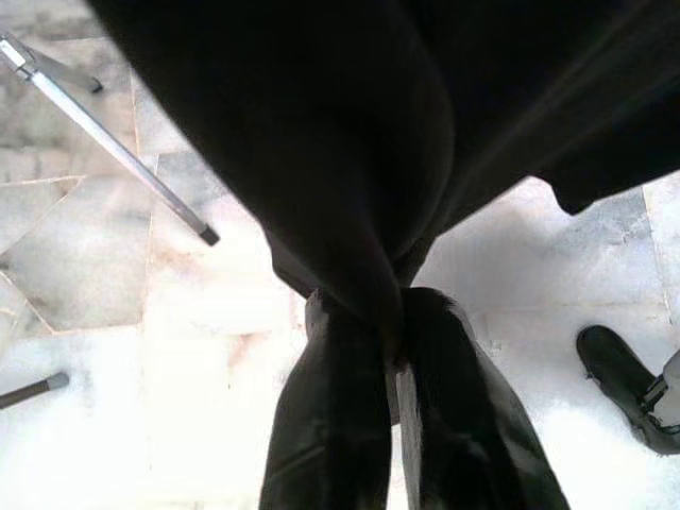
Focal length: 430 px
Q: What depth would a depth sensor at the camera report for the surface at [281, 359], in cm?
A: approximately 71.7 cm
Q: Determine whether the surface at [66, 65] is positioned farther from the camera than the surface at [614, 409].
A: yes
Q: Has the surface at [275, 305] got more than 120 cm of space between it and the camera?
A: no
